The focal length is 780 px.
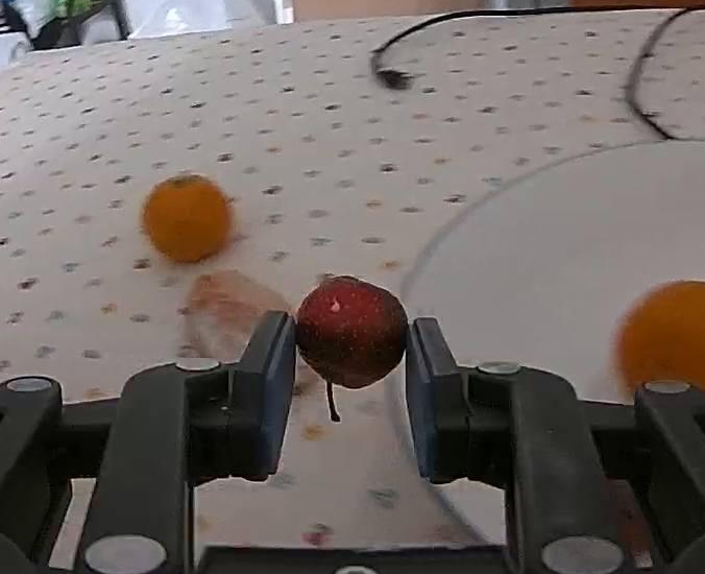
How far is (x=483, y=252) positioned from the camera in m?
0.260

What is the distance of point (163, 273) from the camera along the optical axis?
0.333 metres

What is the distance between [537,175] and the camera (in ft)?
0.913

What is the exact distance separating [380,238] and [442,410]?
23.0cm

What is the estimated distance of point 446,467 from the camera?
0.099 metres

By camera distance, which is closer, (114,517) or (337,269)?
(114,517)

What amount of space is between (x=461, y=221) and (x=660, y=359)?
86 mm

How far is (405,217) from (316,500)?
150 millimetres

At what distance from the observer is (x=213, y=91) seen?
0.482 metres

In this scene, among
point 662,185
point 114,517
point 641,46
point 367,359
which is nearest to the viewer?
point 114,517

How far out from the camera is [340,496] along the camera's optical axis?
22.7 cm

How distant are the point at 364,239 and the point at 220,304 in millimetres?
78

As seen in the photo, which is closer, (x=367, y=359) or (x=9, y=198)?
(x=367, y=359)

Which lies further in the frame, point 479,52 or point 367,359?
point 479,52

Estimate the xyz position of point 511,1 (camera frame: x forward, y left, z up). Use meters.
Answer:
(1.646, -0.362, 0.634)

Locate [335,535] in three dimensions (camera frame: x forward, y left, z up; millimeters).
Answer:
(215, 5, -72)

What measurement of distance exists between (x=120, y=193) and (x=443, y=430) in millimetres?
326

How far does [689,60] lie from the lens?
0.415m

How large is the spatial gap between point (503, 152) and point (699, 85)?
0.423ft

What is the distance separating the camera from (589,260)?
0.884 ft

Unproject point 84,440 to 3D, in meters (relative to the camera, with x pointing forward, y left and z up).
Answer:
(0.090, 0.032, -0.019)

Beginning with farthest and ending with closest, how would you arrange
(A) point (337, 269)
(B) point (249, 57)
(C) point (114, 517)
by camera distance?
(B) point (249, 57)
(A) point (337, 269)
(C) point (114, 517)

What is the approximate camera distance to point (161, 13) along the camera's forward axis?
165.1 cm
